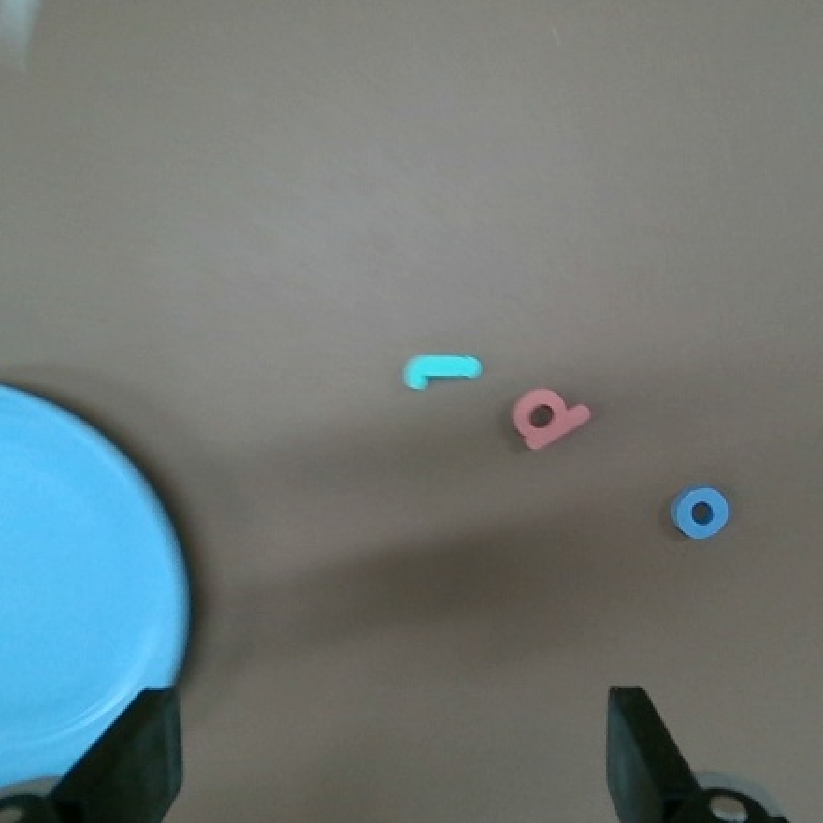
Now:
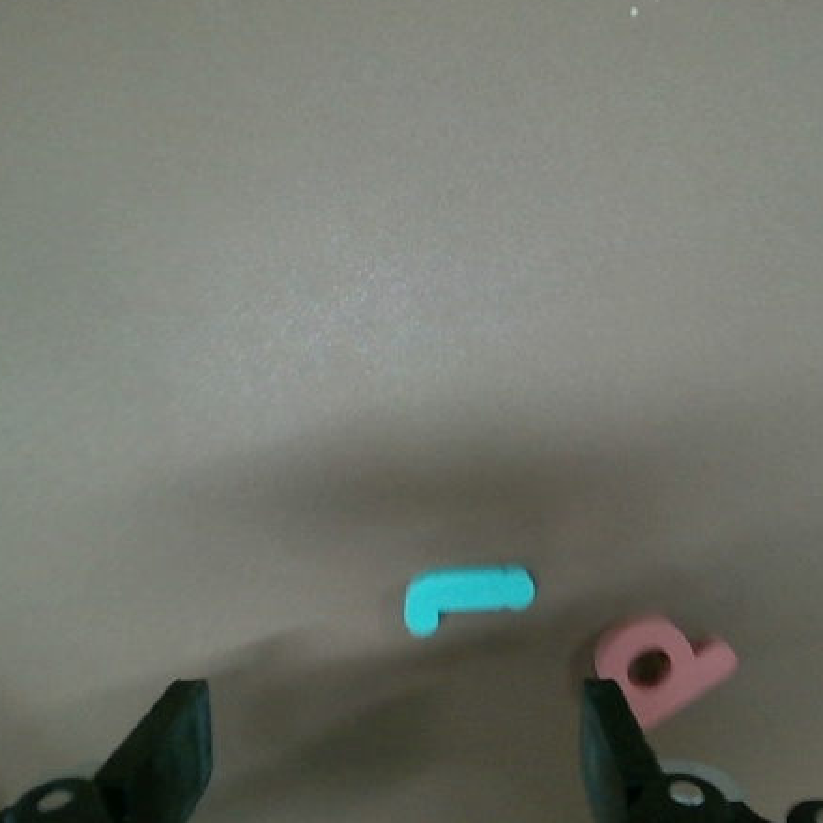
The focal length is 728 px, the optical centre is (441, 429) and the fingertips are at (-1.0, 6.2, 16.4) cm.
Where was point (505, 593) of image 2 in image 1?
[464, 369]
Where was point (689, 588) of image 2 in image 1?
[567, 373]
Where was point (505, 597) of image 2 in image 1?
[464, 371]
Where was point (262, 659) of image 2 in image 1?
[325, 403]
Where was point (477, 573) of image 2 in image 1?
[449, 357]
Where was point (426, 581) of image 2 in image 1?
[418, 360]
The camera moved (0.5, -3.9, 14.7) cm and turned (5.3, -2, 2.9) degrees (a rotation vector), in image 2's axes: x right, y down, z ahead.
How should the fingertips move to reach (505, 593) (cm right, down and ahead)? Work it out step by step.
Same point in image 1: (464, 369)
Lens distortion: small
With the camera's turn undone = (464, 369) rotated by (-5.3, 2, -2.9) degrees = (488, 435)
Parallax in y = 435 - 593 = -158 px
Pixels from centre = 435 - 429 = 6 px
Depth = (focal length × move down - pixels from centre × move ahead) / parallax = (728 × (-3.9) - 6 × 14.7) / (-158) = (-2839.2 - 88.2) / (-158) = -2927.4 / (-158) = 18.5 cm
Right of the camera = (x - centre x) × depth / focal length = (505 - 441) × 18.5 / 728 = 1.6 cm
Down from the camera = (y - centre y) × depth / focal length = (593 - 429) × 18.5 / 728 = 4.2 cm
From the fingertips = (right, down, depth) - fingertips = (1.6, 4.2, 18.5) - (-1.0, 6.2, 16.4) = (2.6, -2.0, 2.1) cm
Would the fingertips close on that exact spot? no
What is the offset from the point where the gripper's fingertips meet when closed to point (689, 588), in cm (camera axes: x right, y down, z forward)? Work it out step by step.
Same point in image 1: (567, 373)
Lens distortion: small
With the camera's turn undone = (567, 373) rotated by (-5.3, 2, -2.9) degrees = (592, 433)
Parallax in y = 433 - 588 = -155 px
Pixels from centre = 433 - 429 = 4 px
Depth = (focal length × move down - pixels from centre × move ahead) / parallax = (728 × (-3.9) - 4 × 14.7) / (-155) = (-2839.2 - 58.8) / (-155) = -2898 / (-155) = 18.7 cm
Right of the camera = (x - centre x) × depth / focal length = (689 - 441) × 18.7 / 728 = 6.4 cm
Down from the camera = (y - centre y) × depth / focal length = (588 - 429) × 18.7 / 728 = 4.1 cm
From the fingertips = (right, down, depth) - fingertips = (6.4, 4.1, 18.7) - (-1.0, 6.2, 16.4) = (7.4, -2.1, 2.3) cm
Would the fingertips close on that exact spot? no
